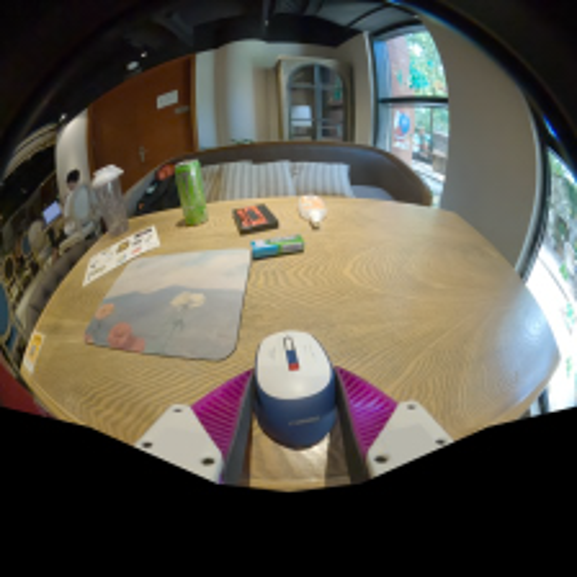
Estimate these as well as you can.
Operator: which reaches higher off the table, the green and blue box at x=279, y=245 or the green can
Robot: It's the green can.
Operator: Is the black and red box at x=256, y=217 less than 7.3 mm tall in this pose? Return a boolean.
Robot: false
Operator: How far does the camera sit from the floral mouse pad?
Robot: Depth: 280 mm.
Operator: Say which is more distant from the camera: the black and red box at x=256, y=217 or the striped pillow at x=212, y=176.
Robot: I think the striped pillow.
